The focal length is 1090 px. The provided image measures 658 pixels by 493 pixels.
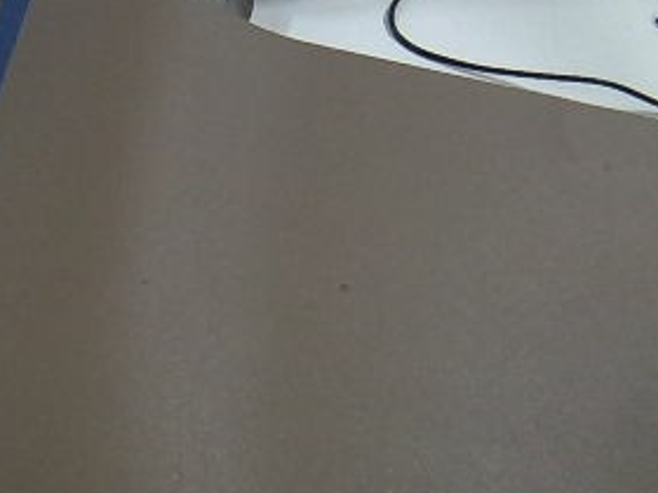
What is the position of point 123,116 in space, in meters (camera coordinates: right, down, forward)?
(-0.067, -0.043, 0.358)

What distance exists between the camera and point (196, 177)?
0.35m

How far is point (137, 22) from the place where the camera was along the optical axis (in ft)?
1.29

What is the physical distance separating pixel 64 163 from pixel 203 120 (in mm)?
53

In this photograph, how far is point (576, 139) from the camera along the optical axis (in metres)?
0.42

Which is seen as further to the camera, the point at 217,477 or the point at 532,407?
the point at 532,407

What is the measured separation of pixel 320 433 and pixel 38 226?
10.3 centimetres

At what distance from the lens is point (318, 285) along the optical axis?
13.05 inches

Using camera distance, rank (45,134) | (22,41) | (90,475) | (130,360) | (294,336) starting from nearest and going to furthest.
(90,475), (130,360), (294,336), (45,134), (22,41)

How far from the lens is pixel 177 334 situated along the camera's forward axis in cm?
30.3

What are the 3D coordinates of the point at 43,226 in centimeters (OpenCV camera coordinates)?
(-8.4, -0.6, 31.6)

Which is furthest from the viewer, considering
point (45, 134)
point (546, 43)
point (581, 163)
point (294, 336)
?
point (546, 43)

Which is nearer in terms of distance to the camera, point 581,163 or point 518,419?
point 518,419

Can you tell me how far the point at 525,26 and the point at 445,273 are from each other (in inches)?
13.74

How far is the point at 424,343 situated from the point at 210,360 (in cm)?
6.6

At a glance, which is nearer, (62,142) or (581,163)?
(62,142)

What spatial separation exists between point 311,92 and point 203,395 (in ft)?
0.46

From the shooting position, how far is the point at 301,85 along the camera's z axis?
394mm

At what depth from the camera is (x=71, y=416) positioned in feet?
0.90

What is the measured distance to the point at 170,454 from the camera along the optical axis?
10.88 inches

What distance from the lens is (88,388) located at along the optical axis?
11.12 inches

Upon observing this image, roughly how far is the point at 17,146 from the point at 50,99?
0.084ft

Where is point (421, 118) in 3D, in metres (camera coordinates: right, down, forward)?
(0.032, -0.045, 0.400)
